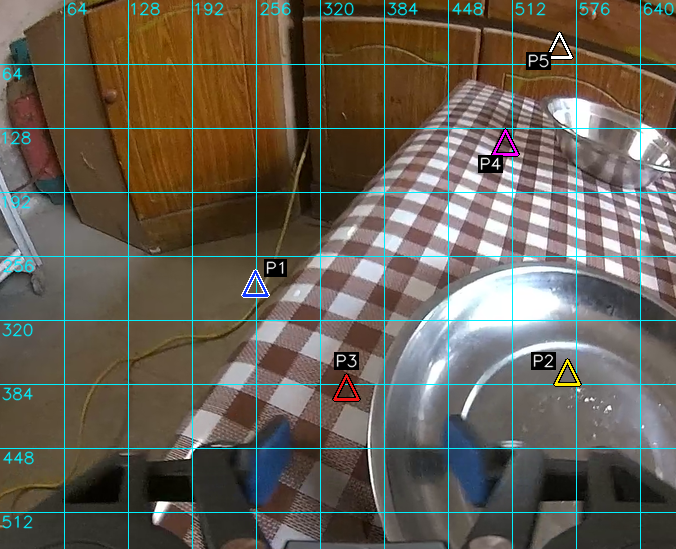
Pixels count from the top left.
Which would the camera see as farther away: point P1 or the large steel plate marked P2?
Point P1.
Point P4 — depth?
15.6 inches.
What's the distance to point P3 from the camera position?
7.1 inches.
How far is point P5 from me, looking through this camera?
22.4 inches.
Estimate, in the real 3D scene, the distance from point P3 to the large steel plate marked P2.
4.5 inches.
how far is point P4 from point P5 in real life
14.8 inches.
